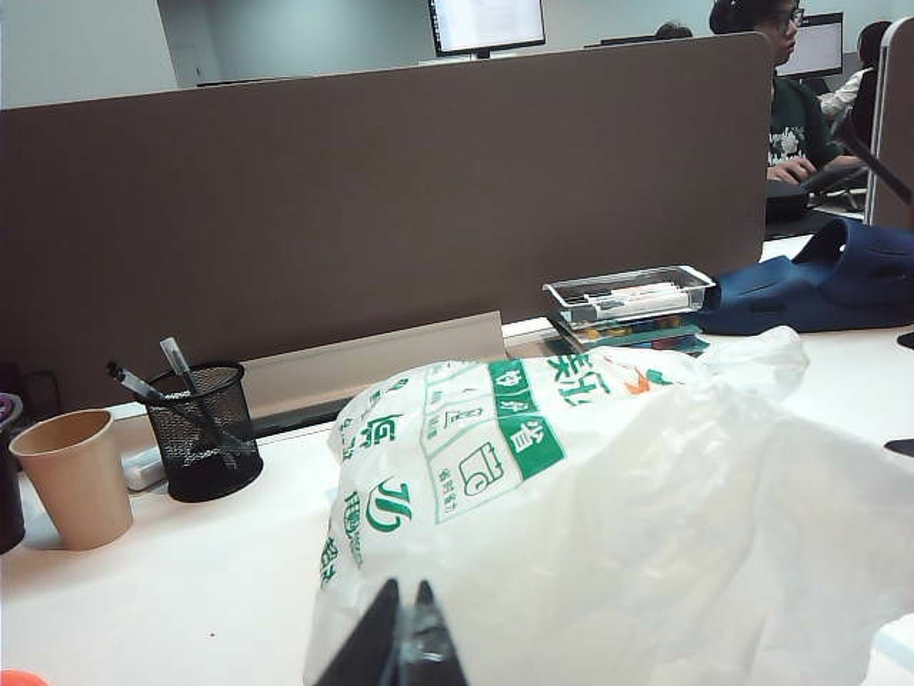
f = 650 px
(1) Robot self-check: advance 2.8 inches in gripper direction; still short of the bag located at (614, 515)?
Solution: yes
(2) If the gripper were to line up with the bag located at (614, 515), would it shift left or right?
Solution: right
